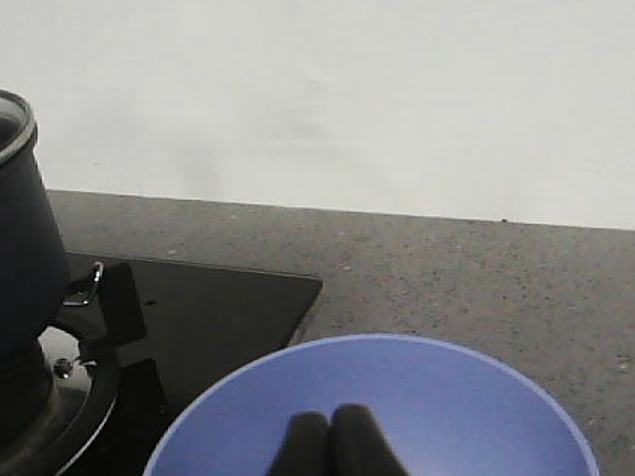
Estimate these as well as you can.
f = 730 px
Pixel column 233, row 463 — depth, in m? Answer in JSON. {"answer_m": 0.289}
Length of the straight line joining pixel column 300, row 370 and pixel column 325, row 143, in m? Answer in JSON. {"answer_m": 0.267}
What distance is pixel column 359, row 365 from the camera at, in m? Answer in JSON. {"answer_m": 0.307}
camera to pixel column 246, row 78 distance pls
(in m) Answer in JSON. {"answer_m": 0.533}
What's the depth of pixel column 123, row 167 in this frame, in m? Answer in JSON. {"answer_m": 0.611}
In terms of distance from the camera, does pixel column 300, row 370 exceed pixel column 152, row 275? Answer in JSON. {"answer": false}
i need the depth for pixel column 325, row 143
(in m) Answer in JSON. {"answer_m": 0.538}
